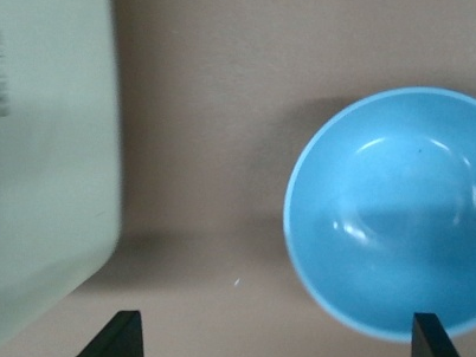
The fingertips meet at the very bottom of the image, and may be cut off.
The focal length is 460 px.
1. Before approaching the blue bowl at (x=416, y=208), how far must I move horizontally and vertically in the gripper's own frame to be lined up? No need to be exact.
Shift 0.08 metres to the right and 0.03 metres up.
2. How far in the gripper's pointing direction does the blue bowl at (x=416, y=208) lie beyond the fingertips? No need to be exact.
Close to 0.12 metres.
